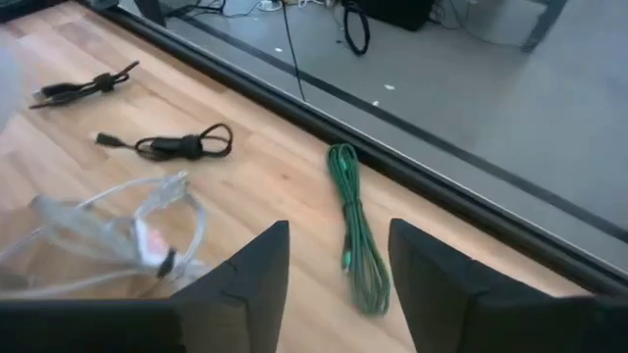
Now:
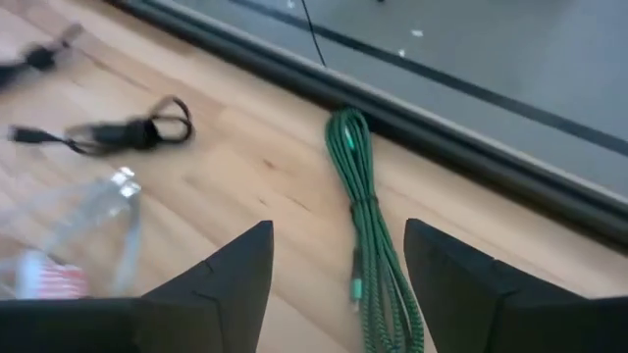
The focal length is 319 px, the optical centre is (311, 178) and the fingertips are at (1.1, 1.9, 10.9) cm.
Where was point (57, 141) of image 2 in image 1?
[125, 147]
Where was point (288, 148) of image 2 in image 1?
[299, 166]
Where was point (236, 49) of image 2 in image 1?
[260, 92]
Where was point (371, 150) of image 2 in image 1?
[358, 171]
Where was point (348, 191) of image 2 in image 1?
[342, 197]
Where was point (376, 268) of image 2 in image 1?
[360, 247]
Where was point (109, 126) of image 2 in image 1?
[166, 140]
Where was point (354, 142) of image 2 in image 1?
[347, 166]
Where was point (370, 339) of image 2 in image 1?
[356, 292]
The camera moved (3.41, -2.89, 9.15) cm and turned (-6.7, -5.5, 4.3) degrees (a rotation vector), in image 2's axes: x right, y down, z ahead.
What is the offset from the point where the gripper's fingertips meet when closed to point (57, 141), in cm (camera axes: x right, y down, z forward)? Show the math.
In image 1: (125, 147)
Lens distortion: small
Corrected for the turn = (125, 147) rotated by (6.7, 5.5, -4.3) degrees = (158, 124)
Disparity in x = 158 - 57 = 101 px
Pixels from centre = 158 - 311 = -153 px
Depth = (focal length · move right - pixels from centre · move ahead) / disparity = (319 · 3.41 - (-153) · 9.15) / 101 = (1087.79 - (-1399.95)) / 101 = 2487.74 / 101 = 24.6 cm
Right of the camera ≈ -19.9 cm
Down from the camera ≈ -2.9 cm
Offset = (right, down, depth) - fingertips = (-19.9, -2.9, 24.6) - (1.1, 1.9, 10.9) = (-21.0, -4.8, 13.7) cm
Between the fingers? no
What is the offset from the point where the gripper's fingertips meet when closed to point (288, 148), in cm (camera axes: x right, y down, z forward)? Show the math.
In image 1: (299, 166)
Lens distortion: small
Corrected for the turn = (299, 166) rotated by (6.7, 5.5, -4.3) degrees = (327, 128)
Disparity in x = 327 - 288 = 39 px
Pixels from centre = 327 - 311 = 16 px
Depth = (focal length · move right - pixels from centre · move ahead) / disparity = (319 · 3.41 - 16 · 9.15) / 39 = (1087.79 - 146.4) / 39 = 941.39 / 39 = 24.1 cm
Right of the camera = (x - centre x) · depth / focal length = (288 - 311) · 24.1 / 319 = -1.7 cm
Down from the camera = (y - centre y) · depth / focal length = (148 - 178) · 24.1 / 319 = -2.3 cm
Offset = (right, down, depth) - fingertips = (-1.7, -2.3, 24.1) - (1.1, 1.9, 10.9) = (-2.8, -4.2, 13.2) cm
Between the fingers? no
